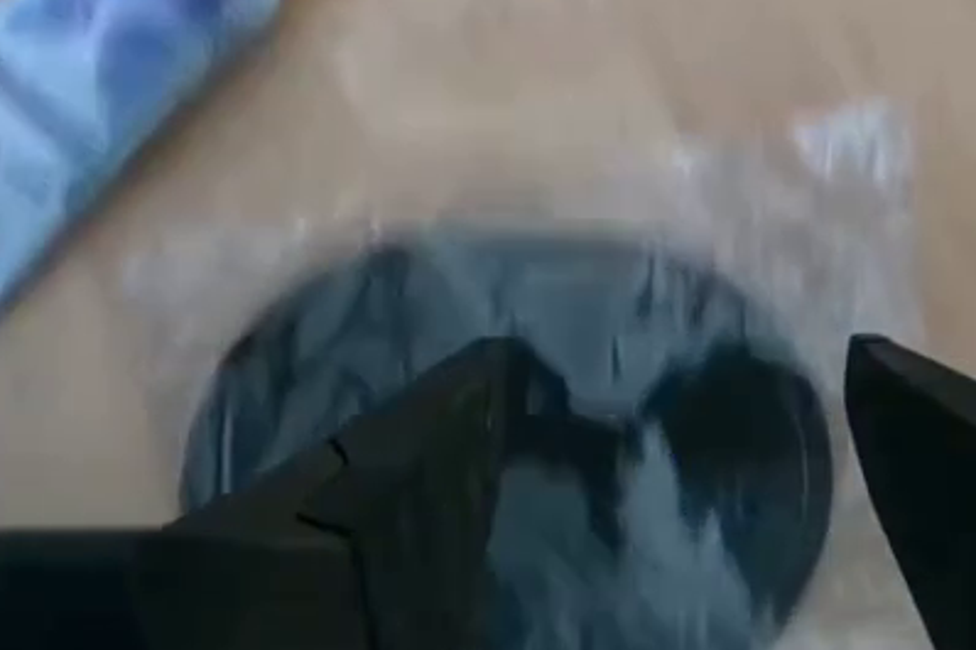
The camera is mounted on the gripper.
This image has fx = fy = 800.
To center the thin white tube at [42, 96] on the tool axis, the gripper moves 8.7 centimetres left and 3.5 centimetres up.
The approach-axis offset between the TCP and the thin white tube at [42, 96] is 1.2 centimetres.
